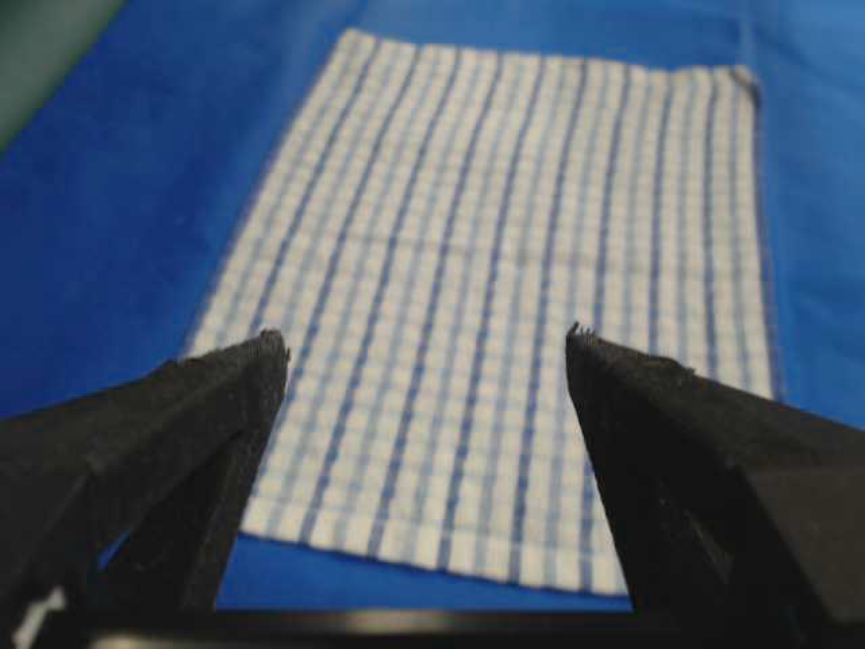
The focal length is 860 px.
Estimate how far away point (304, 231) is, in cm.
43.5
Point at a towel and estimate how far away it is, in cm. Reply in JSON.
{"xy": [457, 202], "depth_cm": 45.1}
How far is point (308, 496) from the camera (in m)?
0.331
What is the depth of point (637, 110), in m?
0.512
